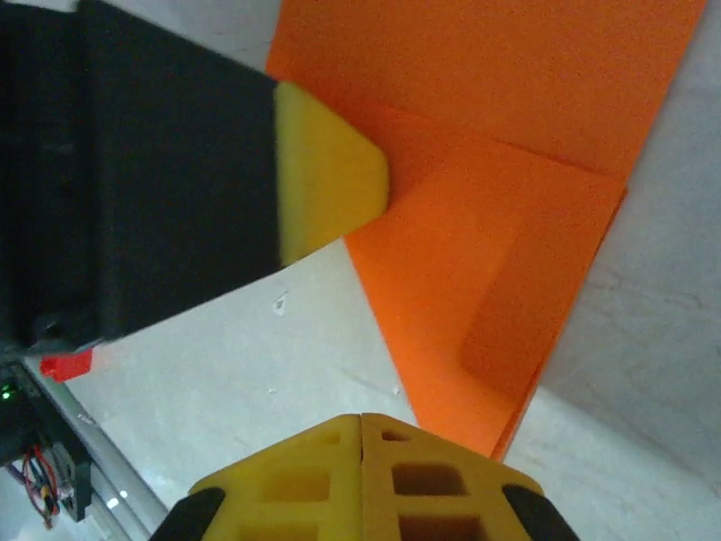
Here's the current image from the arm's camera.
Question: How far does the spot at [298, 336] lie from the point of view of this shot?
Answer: 14.8 centimeters

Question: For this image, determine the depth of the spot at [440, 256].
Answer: 11.0 centimeters

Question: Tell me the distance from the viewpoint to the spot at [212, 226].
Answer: 7.8 centimeters

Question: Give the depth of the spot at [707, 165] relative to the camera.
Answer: 7.6 centimeters

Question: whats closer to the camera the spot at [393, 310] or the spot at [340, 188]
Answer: the spot at [340, 188]

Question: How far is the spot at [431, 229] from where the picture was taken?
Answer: 10.9 centimeters

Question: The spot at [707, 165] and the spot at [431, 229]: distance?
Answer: 5.4 centimeters

